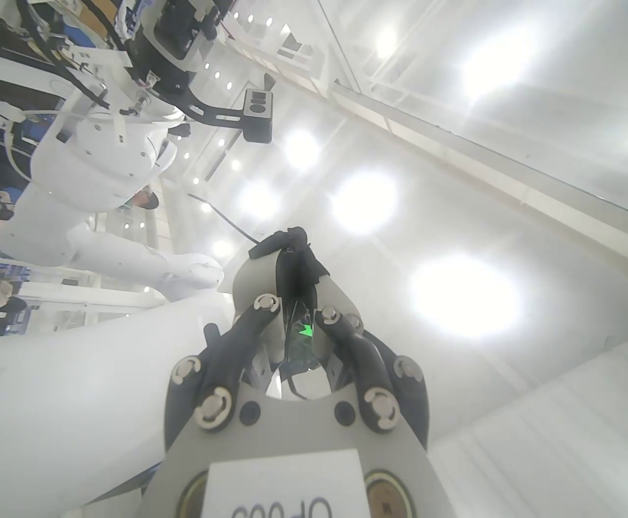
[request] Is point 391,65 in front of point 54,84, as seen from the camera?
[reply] No
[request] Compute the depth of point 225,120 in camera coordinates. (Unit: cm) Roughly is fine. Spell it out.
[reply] Twenty-six centimetres
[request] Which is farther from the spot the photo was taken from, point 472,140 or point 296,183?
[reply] Point 296,183
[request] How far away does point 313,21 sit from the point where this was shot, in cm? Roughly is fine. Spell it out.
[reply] Four hundred ninety-one centimetres
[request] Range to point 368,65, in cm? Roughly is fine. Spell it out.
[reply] Five hundred four centimetres
